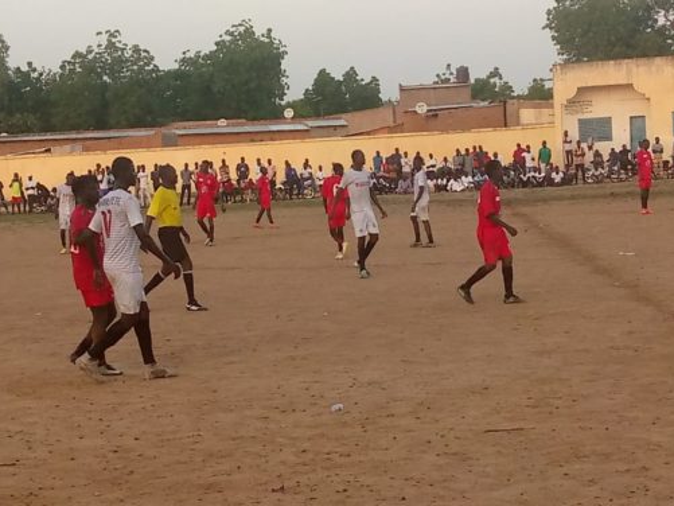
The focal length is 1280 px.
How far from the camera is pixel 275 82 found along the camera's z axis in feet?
258

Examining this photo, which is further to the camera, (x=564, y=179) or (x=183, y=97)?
(x=183, y=97)

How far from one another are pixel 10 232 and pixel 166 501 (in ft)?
86.5

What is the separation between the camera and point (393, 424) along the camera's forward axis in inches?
309

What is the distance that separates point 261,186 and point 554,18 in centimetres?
4727

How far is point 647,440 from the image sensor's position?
280 inches

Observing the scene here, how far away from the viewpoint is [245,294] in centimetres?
1559

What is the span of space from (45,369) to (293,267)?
855 cm

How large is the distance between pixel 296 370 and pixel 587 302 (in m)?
4.29

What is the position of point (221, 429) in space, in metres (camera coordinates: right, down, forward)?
(-0.71, 1.09, 7.89)

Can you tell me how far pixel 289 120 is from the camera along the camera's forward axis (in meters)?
58.5

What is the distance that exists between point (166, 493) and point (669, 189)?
29.0 meters

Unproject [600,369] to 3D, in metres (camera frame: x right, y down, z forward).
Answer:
(1.92, 0.85, 9.33)

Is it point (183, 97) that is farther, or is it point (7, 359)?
point (183, 97)

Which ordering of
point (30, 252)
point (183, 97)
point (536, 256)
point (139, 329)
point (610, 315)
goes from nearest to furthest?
1. point (139, 329)
2. point (610, 315)
3. point (536, 256)
4. point (30, 252)
5. point (183, 97)

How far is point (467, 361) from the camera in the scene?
393 inches

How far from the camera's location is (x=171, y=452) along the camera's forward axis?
24.2 feet

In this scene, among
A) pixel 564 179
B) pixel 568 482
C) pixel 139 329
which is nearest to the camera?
pixel 568 482

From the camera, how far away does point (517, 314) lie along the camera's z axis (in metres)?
12.5

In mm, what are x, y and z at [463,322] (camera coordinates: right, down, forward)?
(1203, 659, 12194)

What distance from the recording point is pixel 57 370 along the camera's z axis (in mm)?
10435

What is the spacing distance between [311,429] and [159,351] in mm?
3688
